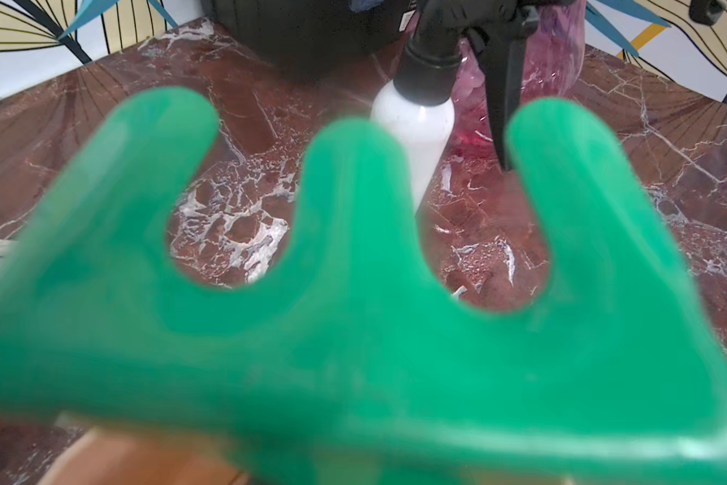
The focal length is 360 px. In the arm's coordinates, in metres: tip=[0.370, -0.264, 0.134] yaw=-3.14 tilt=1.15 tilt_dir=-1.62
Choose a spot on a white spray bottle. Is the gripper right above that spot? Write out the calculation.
White spray bottle: pixel (415, 128)
Going straight down, the gripper lands at: (306, 479)
Error right in the picture ≈ 0.047 m
Error up in the picture ≈ 0.139 m
Picture right, in the arm's axes = (cos(yaw), sin(yaw)) = (cos(-3.14), sin(-3.14)) = (-1.000, -0.002)
Picture up, in the arm's axes = (-sin(yaw), cos(yaw)) = (0.002, -1.000)
Move = error right × picture right + error up × picture up = 0.047 × (-1.000, -0.002) + 0.139 × (0.002, -1.000) = (-0.047, -0.139) m
New position = tip + move = (0.370, -0.264) + (-0.047, -0.139) = (0.323, -0.403) m
Length of the move = √((-0.047)² + (-0.139)²) = 0.147 m
Lined up (within 0.02 m)? 0.147 ≥ 0.02, so no
